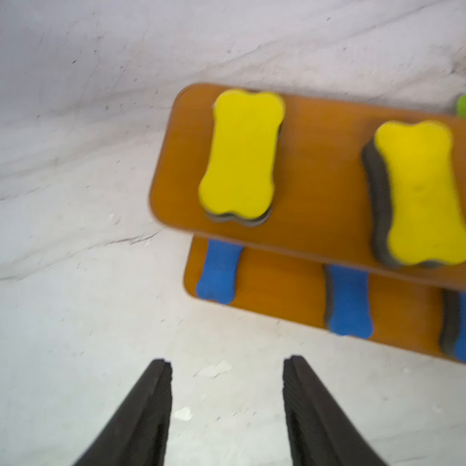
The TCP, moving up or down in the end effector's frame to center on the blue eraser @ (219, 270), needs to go 7.4 cm down.
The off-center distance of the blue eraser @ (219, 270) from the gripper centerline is 0.7 cm to the left.
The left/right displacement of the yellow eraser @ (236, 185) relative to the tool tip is 0.5 cm to the right.
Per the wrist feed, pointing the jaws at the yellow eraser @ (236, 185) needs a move up.
